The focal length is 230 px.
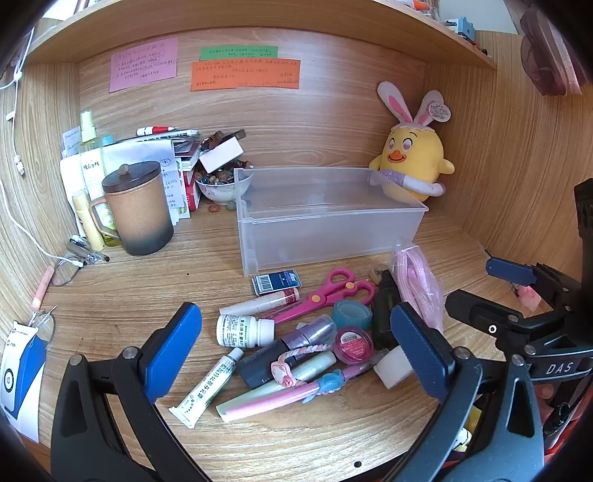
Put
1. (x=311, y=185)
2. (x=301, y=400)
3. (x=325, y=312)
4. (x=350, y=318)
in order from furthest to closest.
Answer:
(x=311, y=185) → (x=325, y=312) → (x=350, y=318) → (x=301, y=400)

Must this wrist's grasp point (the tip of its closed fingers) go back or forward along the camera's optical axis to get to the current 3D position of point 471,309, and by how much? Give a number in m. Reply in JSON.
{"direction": "back", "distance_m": 0.032}

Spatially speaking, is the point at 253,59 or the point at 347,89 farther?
the point at 347,89

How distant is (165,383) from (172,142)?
30.1 centimetres

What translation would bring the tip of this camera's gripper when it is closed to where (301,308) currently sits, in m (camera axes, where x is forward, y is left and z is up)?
(0.091, -0.005, -0.034)

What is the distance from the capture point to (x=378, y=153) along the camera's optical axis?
507mm

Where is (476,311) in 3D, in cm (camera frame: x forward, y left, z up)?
(9.4, -10.2, -4.1)

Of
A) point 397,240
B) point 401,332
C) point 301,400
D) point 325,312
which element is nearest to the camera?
point 401,332

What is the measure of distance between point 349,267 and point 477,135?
0.381m

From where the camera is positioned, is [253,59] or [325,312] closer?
[325,312]

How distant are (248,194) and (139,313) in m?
0.250

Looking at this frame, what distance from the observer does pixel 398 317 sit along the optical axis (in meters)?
0.097

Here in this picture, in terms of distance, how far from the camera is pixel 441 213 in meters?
0.445

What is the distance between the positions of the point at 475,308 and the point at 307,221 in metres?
0.181

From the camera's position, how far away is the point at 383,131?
0.473 metres

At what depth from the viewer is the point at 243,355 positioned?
0.181 metres

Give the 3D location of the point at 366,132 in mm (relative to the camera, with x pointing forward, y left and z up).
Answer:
(468, -162, 247)

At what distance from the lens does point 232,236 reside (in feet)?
1.071

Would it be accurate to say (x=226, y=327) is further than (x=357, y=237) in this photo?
No

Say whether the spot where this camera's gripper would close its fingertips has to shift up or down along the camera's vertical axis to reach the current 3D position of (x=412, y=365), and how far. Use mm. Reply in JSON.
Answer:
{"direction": "down", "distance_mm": 19}

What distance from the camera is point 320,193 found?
0.401 m

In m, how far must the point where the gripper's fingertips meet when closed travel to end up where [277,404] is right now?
0.084

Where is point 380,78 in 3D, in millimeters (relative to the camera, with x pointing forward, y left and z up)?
(391, -188, 362)

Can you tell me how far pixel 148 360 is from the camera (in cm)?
6.1

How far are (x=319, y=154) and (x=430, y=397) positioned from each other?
1.556ft

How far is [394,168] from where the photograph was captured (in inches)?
16.08

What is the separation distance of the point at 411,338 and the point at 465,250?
0.362m
